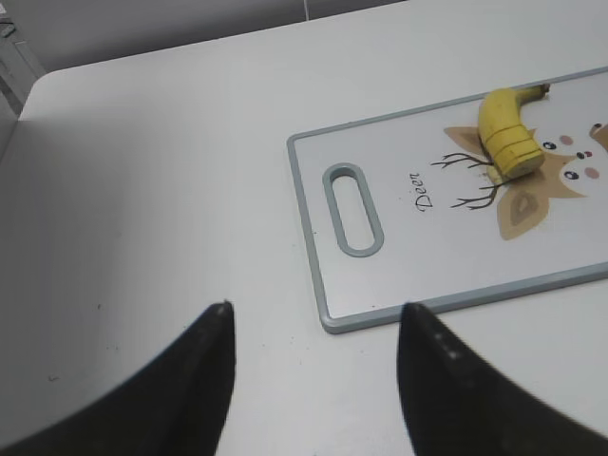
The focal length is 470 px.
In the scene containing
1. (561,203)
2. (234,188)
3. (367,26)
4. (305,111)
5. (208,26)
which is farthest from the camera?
(208,26)

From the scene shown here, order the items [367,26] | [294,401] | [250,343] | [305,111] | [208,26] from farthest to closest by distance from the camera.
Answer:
[208,26] → [367,26] → [305,111] → [250,343] → [294,401]

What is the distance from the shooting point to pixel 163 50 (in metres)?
0.638

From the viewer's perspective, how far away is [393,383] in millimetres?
320

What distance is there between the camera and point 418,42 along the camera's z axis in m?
0.566

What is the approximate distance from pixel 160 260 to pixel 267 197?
0.369 ft

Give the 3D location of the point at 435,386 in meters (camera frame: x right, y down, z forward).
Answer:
(0.025, 0.033, 0.089)

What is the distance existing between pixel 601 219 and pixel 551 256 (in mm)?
56

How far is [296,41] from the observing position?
1.994 ft

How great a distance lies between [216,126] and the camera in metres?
0.520

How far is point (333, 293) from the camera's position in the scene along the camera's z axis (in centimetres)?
36.5

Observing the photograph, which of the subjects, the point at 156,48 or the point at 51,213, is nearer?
the point at 51,213

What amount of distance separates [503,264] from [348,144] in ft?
0.611

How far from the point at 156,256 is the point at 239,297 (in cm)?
9.3

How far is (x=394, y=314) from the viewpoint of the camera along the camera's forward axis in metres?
0.346

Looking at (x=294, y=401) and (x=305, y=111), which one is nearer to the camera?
(x=294, y=401)

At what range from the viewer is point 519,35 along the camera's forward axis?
0.547 metres

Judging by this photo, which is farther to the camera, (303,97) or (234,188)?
(303,97)

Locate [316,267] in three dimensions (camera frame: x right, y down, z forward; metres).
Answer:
(0.010, 0.046, 0.382)

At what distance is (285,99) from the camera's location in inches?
21.01

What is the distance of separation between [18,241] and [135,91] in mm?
232

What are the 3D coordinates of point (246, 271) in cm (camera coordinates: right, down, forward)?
(-4.9, 5.0, 39.4)

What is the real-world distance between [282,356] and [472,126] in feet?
0.935
